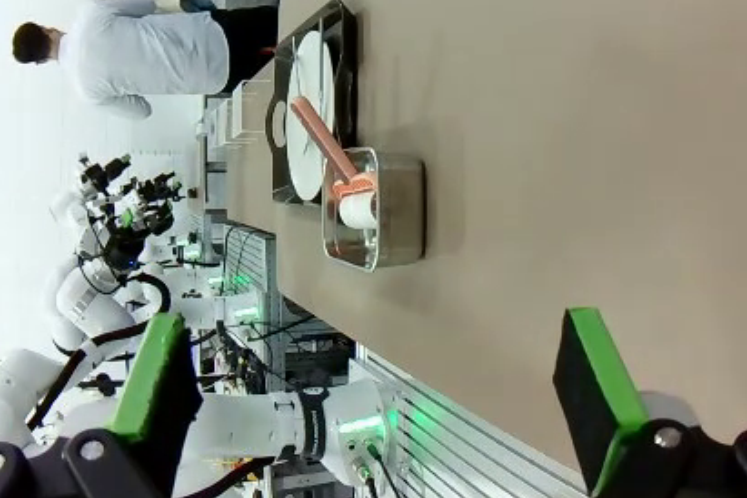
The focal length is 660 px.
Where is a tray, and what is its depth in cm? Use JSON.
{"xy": [333, 19], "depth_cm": 88.3}
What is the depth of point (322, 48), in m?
0.92
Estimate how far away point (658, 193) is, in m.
0.37
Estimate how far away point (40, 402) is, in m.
0.99
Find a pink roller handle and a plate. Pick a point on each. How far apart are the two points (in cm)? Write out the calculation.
Pink roller handle: pixel (300, 104), depth: about 71.4 cm
Plate: pixel (311, 69), depth: about 98.6 cm
Gap in the image plane: about 7.5 cm
Depth gap = 98.6 - 71.4 = 27.2 cm
Straight-line distance = sqrt(gap in the image plane^2 + depth gap^2) = sqrt(7.5^2 + 27.2^2) = 28.2 cm
